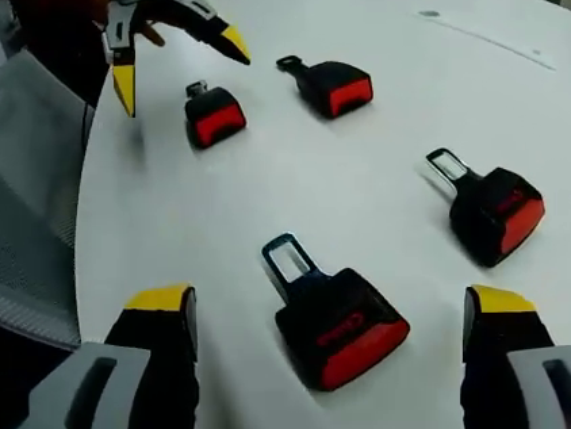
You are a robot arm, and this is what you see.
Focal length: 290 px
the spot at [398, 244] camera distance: 16.2 cm.
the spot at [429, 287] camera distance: 14.1 cm.
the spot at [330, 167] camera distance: 21.1 cm.
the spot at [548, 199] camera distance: 14.2 cm.
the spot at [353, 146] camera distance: 21.9 cm.
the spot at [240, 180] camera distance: 22.5 cm.
